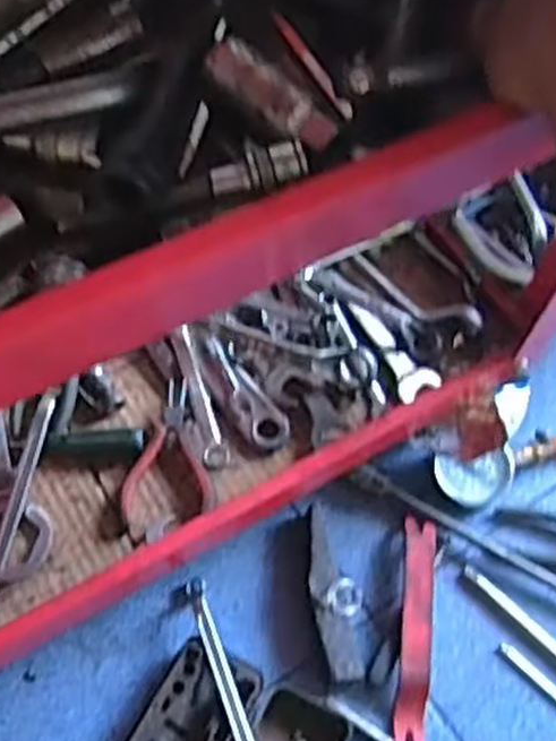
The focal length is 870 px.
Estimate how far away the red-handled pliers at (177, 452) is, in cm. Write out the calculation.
Edge pixels: (168, 380), (204, 513)
Actual size across the view ≈ 9.8 cm
Apparent size = √((204 - 168)² + (513 - 380)²) = 138 px
Depth = focal length · actual size / apparent size = 870 · 9.8 / 138 = 61.8 cm
